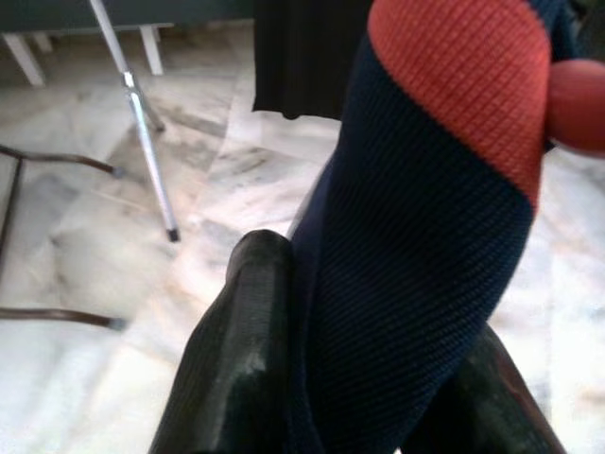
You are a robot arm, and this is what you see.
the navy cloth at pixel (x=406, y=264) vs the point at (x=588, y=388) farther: point at (x=588, y=388)
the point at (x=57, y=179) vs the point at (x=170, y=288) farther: point at (x=57, y=179)
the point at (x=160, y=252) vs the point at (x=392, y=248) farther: point at (x=160, y=252)
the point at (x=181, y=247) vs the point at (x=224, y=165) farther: point at (x=224, y=165)
